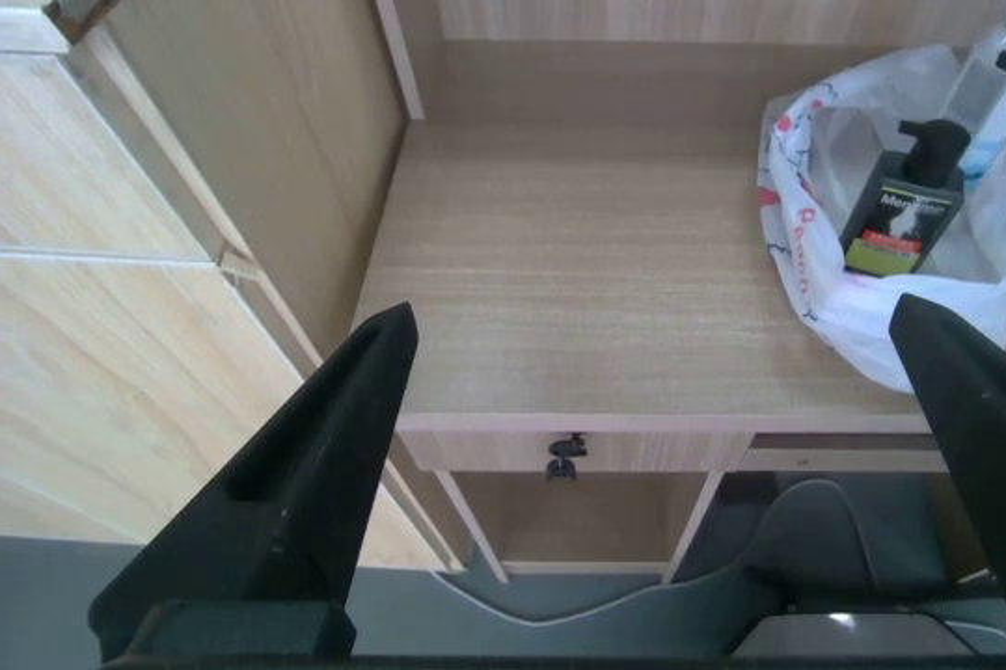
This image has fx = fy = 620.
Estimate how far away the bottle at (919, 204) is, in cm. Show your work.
True size ≈ 6.4 cm
Edge pixels: (868, 179), (951, 220)
Apparent size = sqrt((951 - 868)^2 + (220 - 179)^2) = 93 px
Distance from the camera = focal length * true size / apparent size = 620 * 6.4 / 93 = 42.7 cm
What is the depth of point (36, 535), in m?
1.077
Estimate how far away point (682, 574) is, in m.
1.025
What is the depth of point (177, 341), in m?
0.431
